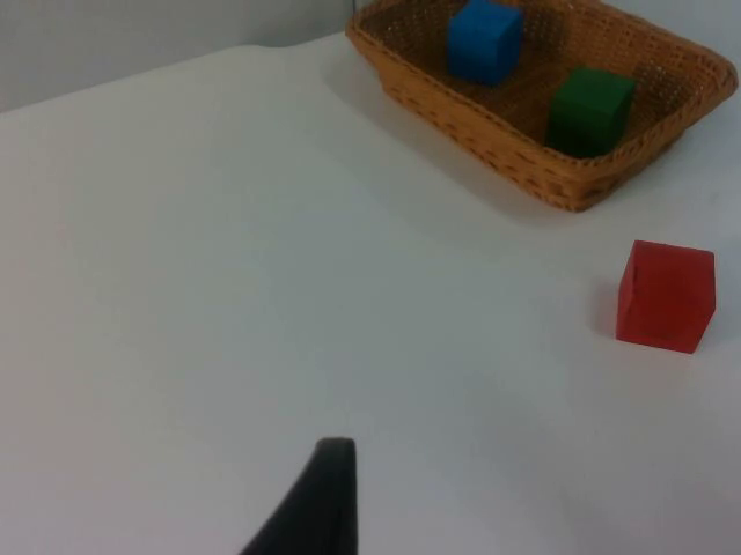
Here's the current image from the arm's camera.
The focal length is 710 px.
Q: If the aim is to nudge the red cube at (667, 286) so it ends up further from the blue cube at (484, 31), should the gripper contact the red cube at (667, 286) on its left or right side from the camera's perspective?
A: left
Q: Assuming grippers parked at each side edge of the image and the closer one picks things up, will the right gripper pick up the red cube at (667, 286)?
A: yes
